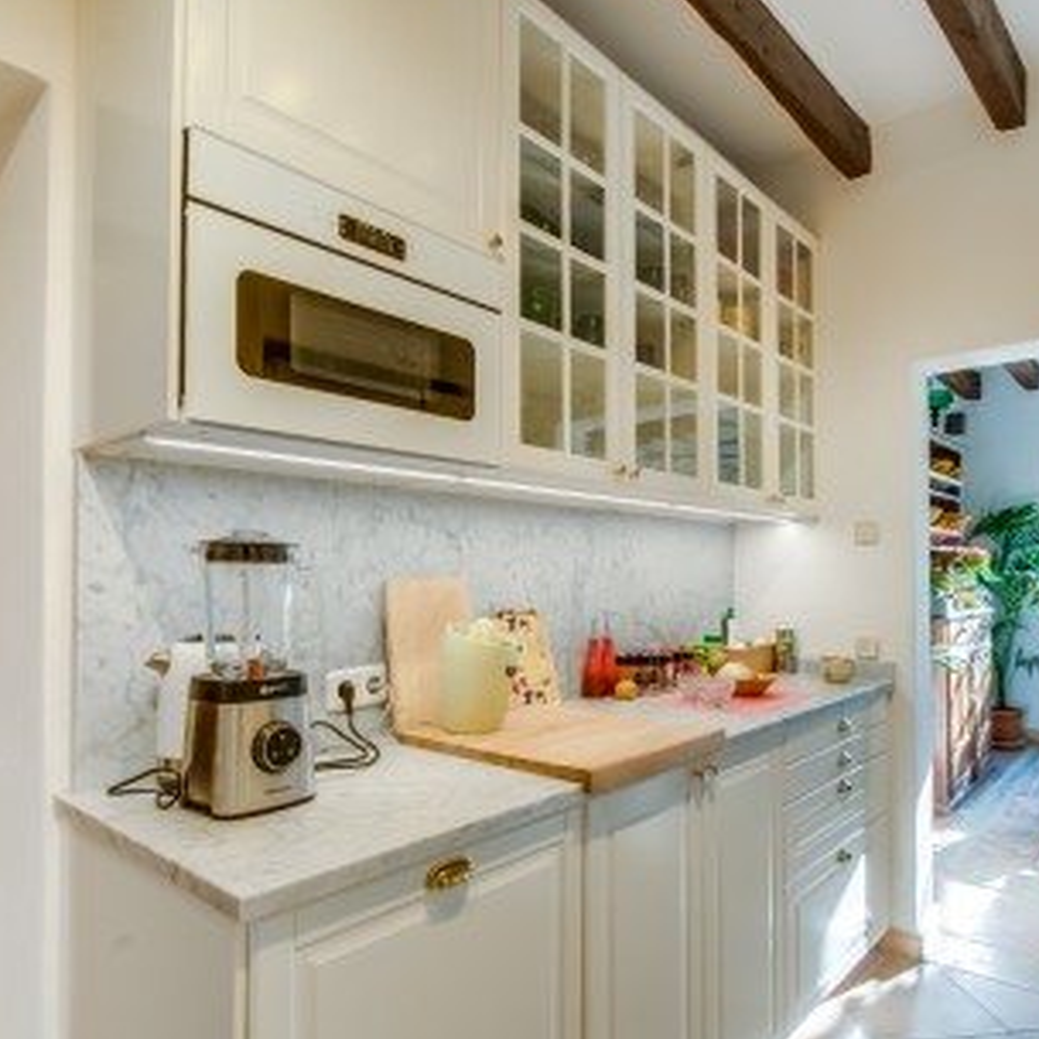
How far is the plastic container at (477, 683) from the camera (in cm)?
175.2
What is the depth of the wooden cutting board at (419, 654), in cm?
184.1
